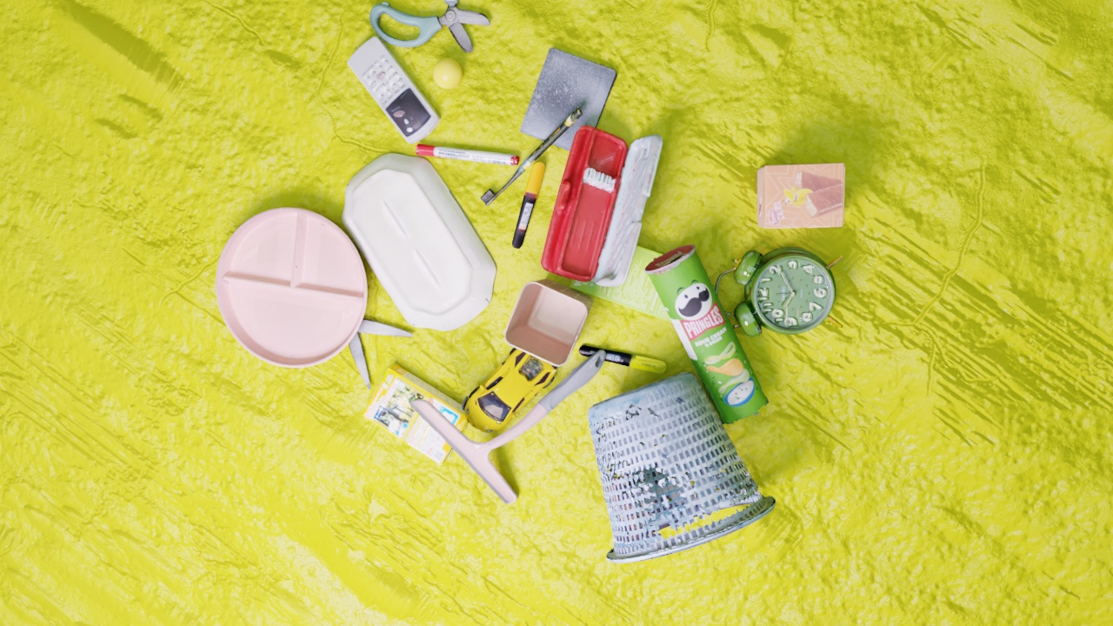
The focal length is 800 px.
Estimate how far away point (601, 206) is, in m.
0.969
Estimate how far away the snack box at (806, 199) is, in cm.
100.1
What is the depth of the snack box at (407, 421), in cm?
116.0
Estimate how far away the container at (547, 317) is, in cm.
106.6
